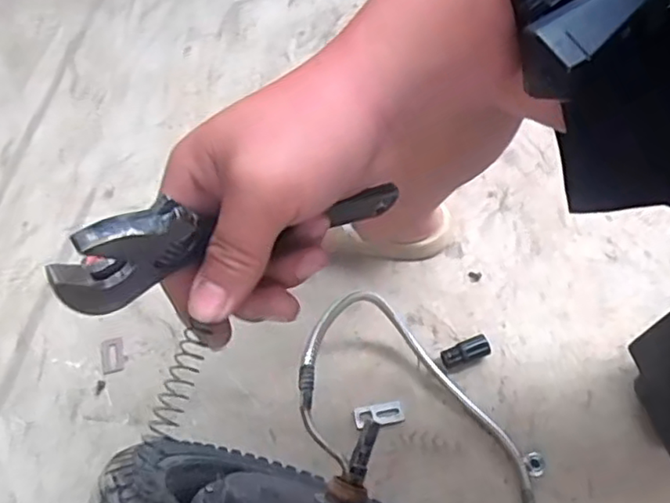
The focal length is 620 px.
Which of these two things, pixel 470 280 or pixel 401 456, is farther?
pixel 470 280

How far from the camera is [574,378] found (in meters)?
0.767

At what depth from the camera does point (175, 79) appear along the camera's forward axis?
3.272ft

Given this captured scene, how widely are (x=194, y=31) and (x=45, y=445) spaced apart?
66.5 centimetres

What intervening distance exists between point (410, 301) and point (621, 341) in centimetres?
27.3

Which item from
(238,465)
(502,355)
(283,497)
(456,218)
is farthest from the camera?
(456,218)

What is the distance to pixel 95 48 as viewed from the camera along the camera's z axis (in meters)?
1.003

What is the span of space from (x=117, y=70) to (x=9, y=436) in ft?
1.826

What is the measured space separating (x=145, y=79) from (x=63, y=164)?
188 millimetres

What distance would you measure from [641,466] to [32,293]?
2.553ft

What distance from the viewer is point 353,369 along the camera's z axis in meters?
0.778

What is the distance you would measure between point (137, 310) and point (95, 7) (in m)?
0.535

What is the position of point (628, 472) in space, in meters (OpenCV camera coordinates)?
(0.345, 0.260, 0.712)

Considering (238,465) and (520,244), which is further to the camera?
(520,244)

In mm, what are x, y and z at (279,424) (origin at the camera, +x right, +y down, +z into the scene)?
(-67, 211, 758)

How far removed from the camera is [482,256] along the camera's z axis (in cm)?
84.6

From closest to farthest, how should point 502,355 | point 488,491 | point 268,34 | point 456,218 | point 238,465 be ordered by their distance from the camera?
point 238,465 < point 488,491 < point 502,355 < point 456,218 < point 268,34

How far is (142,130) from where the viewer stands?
0.949 metres

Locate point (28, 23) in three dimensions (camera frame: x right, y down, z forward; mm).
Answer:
(-510, -379, 1062)

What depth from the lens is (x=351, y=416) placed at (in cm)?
74.9

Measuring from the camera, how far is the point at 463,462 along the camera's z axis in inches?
28.47

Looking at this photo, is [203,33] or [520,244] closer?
[520,244]

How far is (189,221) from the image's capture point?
0.790 ft
